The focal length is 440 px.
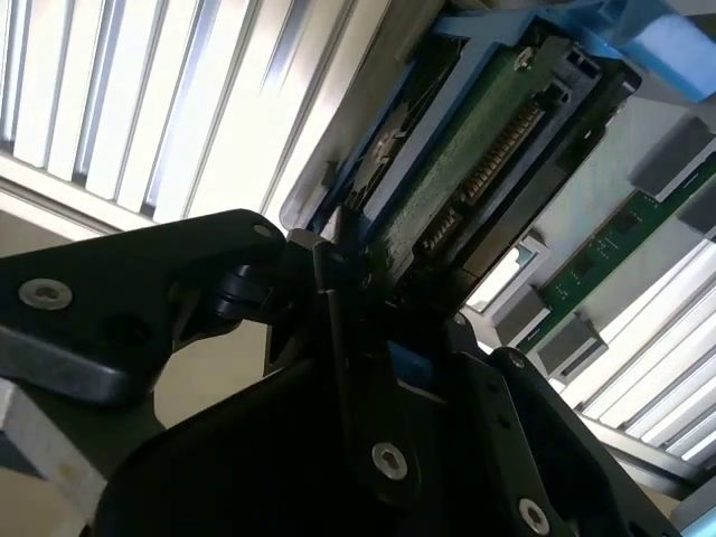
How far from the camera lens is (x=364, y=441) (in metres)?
0.06

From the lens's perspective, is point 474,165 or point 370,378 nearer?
point 370,378

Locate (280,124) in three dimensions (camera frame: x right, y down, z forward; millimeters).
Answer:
(-41, -77, 231)

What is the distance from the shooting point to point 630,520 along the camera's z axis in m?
0.08

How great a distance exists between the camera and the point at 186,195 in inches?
9.91

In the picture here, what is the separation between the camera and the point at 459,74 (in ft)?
0.39

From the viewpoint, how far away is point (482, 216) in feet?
0.34

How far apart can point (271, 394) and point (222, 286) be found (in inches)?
1.29

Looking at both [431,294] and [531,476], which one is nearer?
[531,476]

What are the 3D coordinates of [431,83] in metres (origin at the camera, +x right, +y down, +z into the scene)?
(0.024, -0.063, 0.148)

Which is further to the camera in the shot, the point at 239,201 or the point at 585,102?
the point at 239,201

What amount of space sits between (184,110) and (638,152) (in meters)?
0.23

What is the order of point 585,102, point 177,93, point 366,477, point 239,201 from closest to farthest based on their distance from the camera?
point 366,477, point 585,102, point 177,93, point 239,201

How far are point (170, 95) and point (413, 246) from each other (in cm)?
18.1

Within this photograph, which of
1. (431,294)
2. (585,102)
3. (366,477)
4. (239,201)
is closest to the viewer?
(366,477)

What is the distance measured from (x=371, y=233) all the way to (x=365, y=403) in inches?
2.82

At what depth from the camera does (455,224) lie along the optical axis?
0.10 meters

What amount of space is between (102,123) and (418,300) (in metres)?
0.21

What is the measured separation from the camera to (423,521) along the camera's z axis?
62 mm

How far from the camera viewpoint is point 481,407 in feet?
0.27

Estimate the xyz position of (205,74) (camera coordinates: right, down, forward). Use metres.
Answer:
(-0.077, -0.100, 0.220)

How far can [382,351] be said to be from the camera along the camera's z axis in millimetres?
84

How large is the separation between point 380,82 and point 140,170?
0.14 meters
